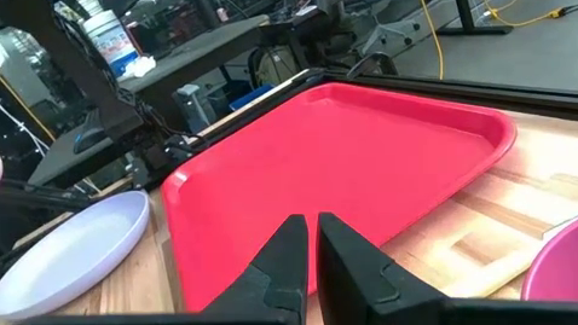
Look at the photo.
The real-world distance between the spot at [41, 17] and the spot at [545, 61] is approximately 115 inches.
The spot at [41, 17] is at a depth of 20 inches.
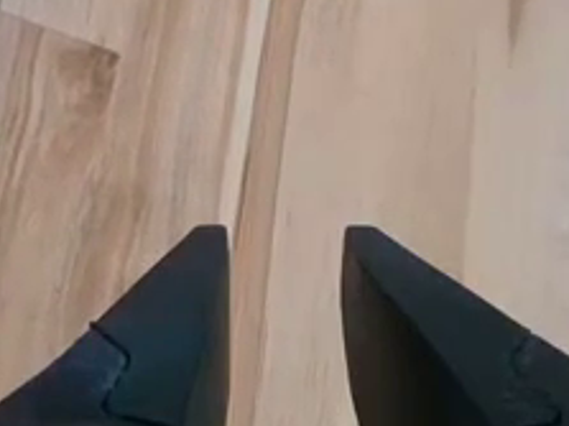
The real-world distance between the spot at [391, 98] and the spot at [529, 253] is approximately 3 inches.
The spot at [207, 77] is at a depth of 9 inches.
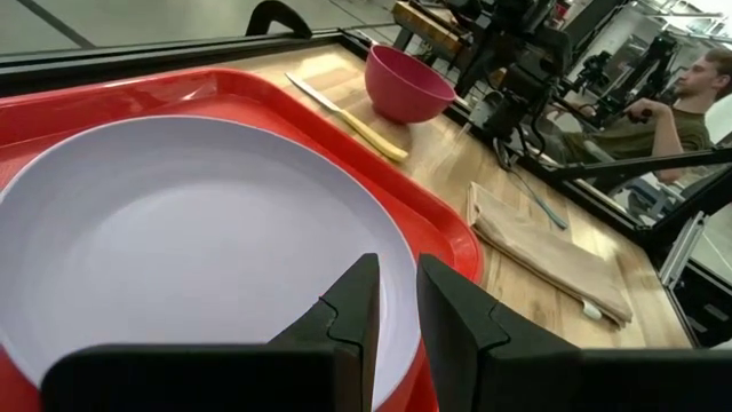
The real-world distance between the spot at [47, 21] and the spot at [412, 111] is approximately 87 inches.
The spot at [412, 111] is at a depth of 21 inches.
